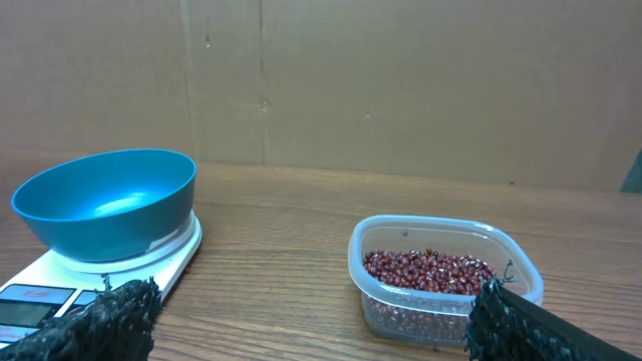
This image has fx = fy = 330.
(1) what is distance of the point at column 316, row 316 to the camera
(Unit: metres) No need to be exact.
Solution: 0.32
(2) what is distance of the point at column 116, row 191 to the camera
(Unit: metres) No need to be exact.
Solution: 0.41
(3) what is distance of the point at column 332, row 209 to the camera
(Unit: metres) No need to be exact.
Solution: 0.50
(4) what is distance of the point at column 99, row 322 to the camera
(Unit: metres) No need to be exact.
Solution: 0.07
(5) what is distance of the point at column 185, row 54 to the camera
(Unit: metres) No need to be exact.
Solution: 0.58
